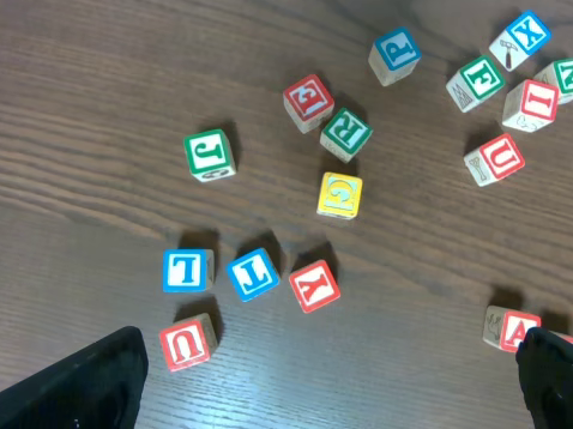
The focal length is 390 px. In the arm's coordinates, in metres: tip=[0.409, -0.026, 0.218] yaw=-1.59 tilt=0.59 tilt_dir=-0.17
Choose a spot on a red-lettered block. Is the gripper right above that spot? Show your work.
Red-lettered block: at (314, 284)
Going straight down, the gripper lands at: (300, 291)
Error right in the picture ≈ 0.011 m
Error up in the picture ≈ 0.005 m
Picture right, in the arm's axes = (cos(yaw), sin(yaw)) = (cos(-1.59), sin(-1.59)) = (-0.019, -1.000)
Picture up, in the arm's axes = (-sin(yaw), cos(yaw)) = (1.000, -0.019)
Move = error right · picture right + error up · picture up = 0.011 · (-0.019, -1.000) + 0.005 · (1.000, -0.019) = (0.005, -0.011) m
New position = tip + move = (0.409, -0.026) + (0.005, -0.011) = (0.414, -0.037) m
Distance to move = √(0.005² + (-0.011)²) = 0.012 m
Lined up (within 0.02 m)? 0.012 < 0.02, so yes
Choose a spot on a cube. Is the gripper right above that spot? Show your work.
Cube: at (526, 35)
Going straight down, the gripper lands at: (300, 291)
Error right in the picture ≈ 0.183 m
Error up in the picture ≈ 0.209 m
Picture right, in the arm's axes = (cos(yaw), sin(yaw)) = (cos(-1.59), sin(-1.59)) = (-0.019, -1.000)
Picture up, in the arm's axes = (-sin(yaw), cos(yaw)) = (1.000, -0.019)
Move = error right · picture right + error up · picture up = 0.183 · (-0.019, -1.000) + 0.209 · (1.000, -0.019) = (0.206, -0.187) m
New position = tip + move = (0.409, -0.026) + (0.206, -0.187) = (0.615, -0.213) m
Distance to move = √(0.206² + (-0.187)²) = 0.278 m
Lined up (within 0.02 m)? 0.278 ≥ 0.02, so no
